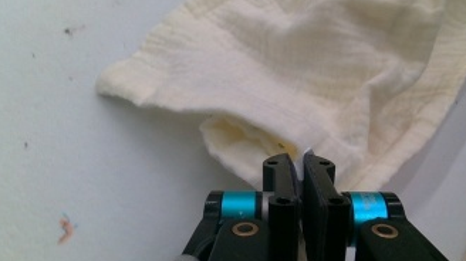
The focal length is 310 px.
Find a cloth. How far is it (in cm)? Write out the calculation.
Position in the image: (327, 74)
Edges: (100, 92), (456, 92)
Apparent span = 456 - 100 = 356 px
True span ≈ 20.5 cm
Depth = focal length * true span / apparent span = 310 * 20.5 / 356 = 17.9 cm
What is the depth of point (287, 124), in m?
0.143
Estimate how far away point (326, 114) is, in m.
0.166
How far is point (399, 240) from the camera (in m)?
0.067
